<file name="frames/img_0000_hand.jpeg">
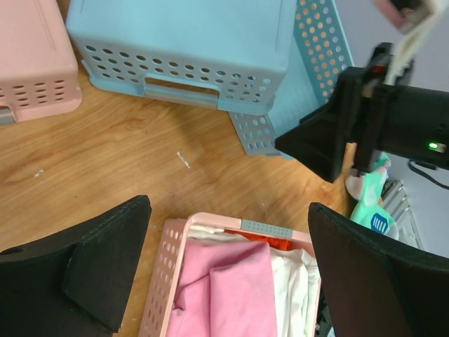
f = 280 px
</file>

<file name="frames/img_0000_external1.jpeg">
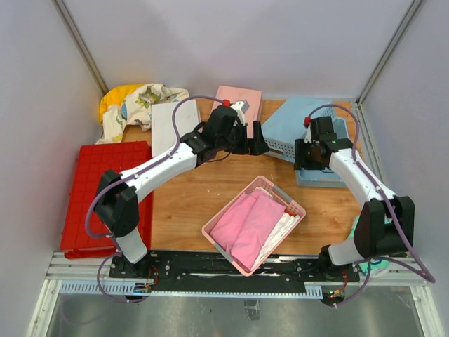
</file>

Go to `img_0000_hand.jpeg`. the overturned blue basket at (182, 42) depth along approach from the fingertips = 0.147 metres
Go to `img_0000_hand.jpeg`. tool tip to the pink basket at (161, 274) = 0.188 metres
